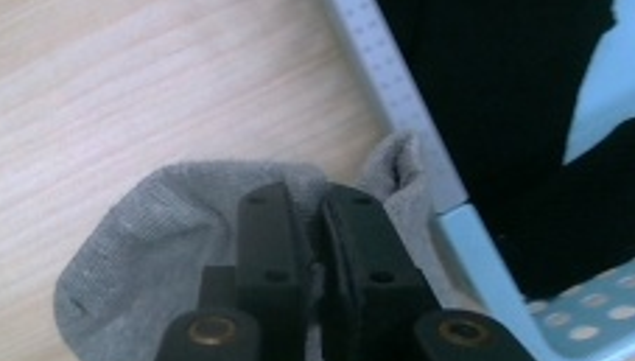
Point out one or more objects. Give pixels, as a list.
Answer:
- grey sock (144, 267)

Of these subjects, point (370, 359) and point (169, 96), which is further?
point (169, 96)

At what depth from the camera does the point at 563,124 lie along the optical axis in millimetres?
272

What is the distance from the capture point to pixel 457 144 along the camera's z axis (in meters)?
0.255

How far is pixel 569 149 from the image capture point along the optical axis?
27.5 cm

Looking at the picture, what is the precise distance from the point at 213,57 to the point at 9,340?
0.150 meters

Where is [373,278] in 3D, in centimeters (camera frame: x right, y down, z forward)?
(0.7, 1.3, 8.4)

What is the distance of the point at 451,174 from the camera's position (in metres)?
0.188

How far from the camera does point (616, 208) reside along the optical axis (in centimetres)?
25.7

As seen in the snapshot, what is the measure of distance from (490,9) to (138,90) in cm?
14.9

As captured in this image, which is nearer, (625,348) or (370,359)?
(370,359)

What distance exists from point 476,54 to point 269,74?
8.5 cm

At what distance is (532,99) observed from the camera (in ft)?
0.871

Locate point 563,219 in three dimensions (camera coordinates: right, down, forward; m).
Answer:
(0.097, 0.016, 0.255)

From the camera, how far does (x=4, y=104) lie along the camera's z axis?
24.4 centimetres

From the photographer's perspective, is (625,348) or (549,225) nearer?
(625,348)

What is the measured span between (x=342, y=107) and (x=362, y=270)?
0.188 m

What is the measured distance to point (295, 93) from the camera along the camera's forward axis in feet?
0.862
